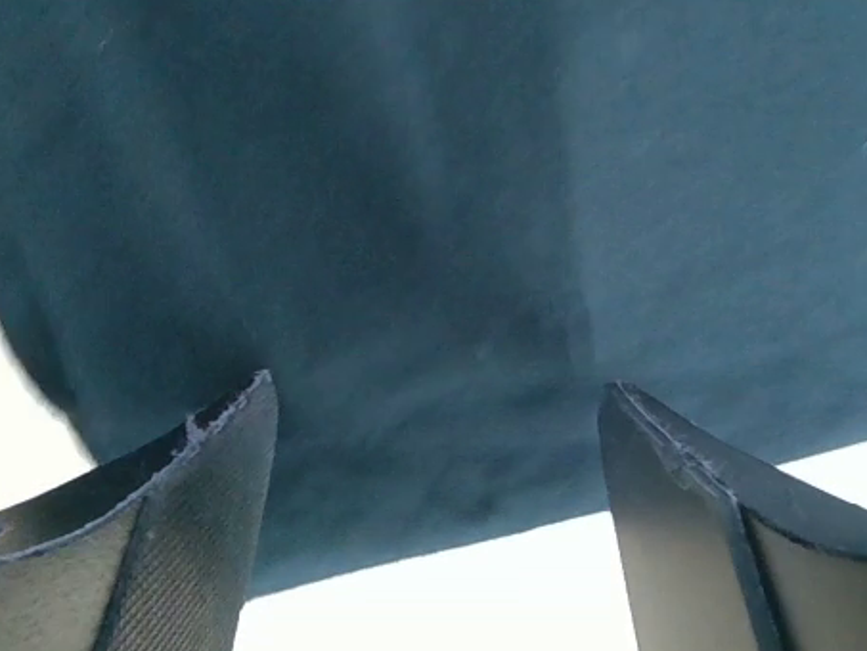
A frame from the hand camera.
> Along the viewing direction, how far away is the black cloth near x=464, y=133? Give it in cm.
13.5
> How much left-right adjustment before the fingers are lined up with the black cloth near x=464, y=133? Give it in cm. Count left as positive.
-0.4
